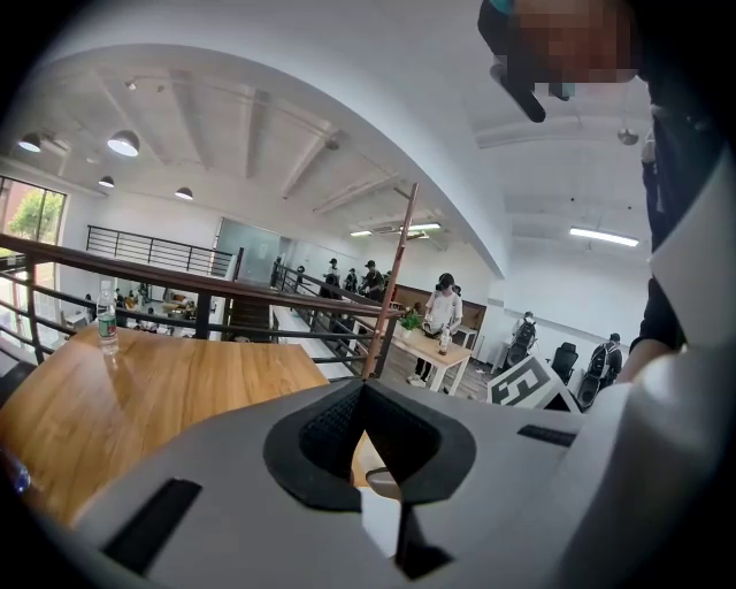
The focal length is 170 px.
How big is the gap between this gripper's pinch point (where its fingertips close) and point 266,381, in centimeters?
56.3

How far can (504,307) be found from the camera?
324.1 centimetres

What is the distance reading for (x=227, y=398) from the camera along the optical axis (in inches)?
14.05

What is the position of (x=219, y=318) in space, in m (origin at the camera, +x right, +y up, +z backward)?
(-2.737, -0.443, -2.671)

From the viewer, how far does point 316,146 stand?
257.4 centimetres

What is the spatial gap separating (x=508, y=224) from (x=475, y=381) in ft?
10.215

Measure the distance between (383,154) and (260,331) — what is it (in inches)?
54.67

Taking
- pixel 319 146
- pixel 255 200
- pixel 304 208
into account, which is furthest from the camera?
pixel 304 208

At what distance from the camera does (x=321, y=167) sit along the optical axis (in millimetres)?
3288

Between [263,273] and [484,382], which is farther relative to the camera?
[263,273]

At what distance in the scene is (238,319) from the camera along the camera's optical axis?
4.005 m

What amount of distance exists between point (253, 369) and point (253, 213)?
5.602 meters

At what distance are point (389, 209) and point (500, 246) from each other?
2828mm

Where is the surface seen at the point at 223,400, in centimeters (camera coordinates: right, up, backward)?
(-37.9, -28.5, -34.3)

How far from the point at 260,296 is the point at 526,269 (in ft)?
15.119

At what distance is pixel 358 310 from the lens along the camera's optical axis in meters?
1.122

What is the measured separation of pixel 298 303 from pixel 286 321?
259.8 cm

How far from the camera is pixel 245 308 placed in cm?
452.1

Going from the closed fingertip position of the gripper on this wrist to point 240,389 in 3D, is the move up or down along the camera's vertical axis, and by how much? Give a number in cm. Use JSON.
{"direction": "down", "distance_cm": 22.9}

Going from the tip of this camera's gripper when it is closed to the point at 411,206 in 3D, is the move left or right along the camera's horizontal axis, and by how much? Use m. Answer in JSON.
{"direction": "right", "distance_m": 0.211}

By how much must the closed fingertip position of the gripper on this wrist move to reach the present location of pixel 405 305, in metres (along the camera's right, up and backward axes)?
(1.193, -0.280, -5.060)

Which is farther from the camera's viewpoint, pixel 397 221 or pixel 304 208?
pixel 304 208

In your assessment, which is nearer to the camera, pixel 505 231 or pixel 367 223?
pixel 505 231

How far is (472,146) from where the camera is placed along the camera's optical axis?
152.7cm

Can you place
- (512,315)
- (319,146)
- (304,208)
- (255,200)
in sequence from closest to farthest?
(319,146) → (512,315) → (255,200) → (304,208)

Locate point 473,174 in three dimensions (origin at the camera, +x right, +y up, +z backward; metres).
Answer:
(1.267, 1.419, -1.614)

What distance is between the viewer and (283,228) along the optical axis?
5.081 meters
